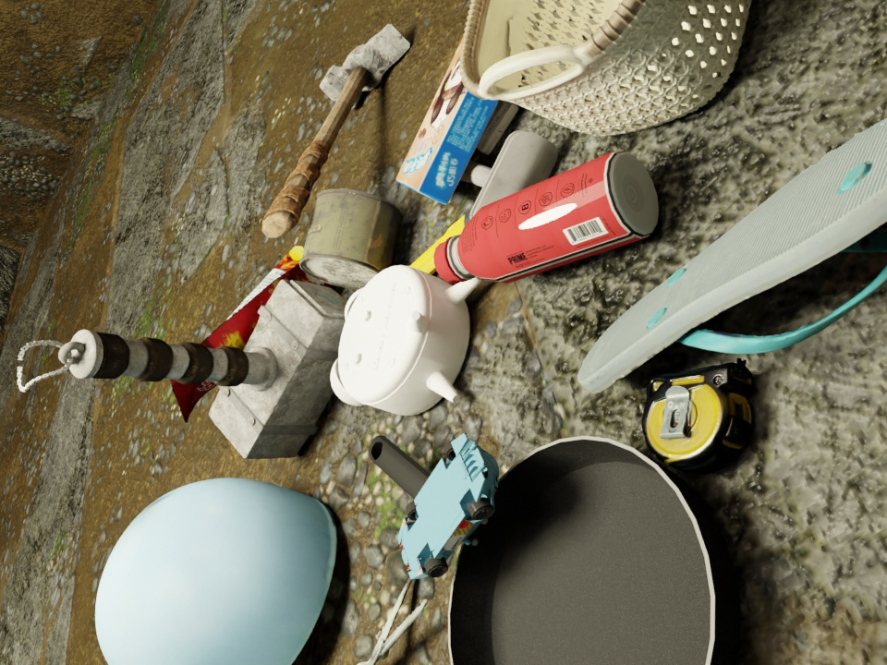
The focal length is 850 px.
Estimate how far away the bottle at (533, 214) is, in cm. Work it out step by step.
Endpoints: (434, 261), (655, 187)
True span: about 17.1 cm
Span in pixels = sqrt((655 - 434)^2 + (261 - 187)^2) = 233 px
Distance from the camera = focal length * true span / span in pixels = 850 * 17.1 / 233 = 62.4 cm
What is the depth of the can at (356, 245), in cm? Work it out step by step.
Endpoints: (361, 191), (340, 287)
True span: about 9.7 cm
Span in pixels = sqrt((361 - 340)^2 + (287 - 191)^2) = 98 px
Distance from the camera = focal length * true span / span in pixels = 850 * 9.7 / 98 = 84.1 cm
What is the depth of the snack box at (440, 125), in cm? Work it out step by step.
Endpoints: (460, 47), (397, 180)
True span: about 13.4 cm
Span in pixels = sqrt((460 - 397)^2 + (180 - 47)^2) = 147 px
Distance from the camera = focal length * true span / span in pixels = 850 * 13.4 / 147 = 77.5 cm
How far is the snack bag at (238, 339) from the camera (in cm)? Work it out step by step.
Endpoints: (302, 252), (176, 401)
True span: about 20.8 cm
Span in pixels = sqrt((302 - 176)^2 + (401 - 252)^2) = 195 px
Distance from the camera = focal length * true span / span in pixels = 850 * 20.8 / 195 = 90.7 cm
